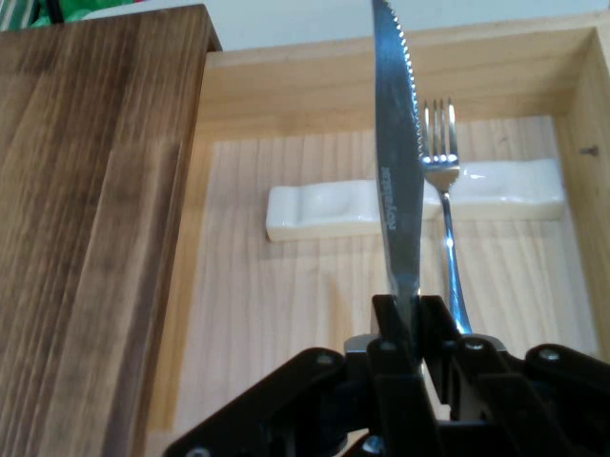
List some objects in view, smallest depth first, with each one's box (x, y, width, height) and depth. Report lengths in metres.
- brown wooden board: [0, 7, 217, 450]; 0.406 m
- white ceramic cutlery rest: [266, 159, 298, 83]; 0.424 m
- silver fork: [420, 99, 52, 235]; 0.436 m
- wooden drawer: [148, 13, 462, 442]; 0.439 m

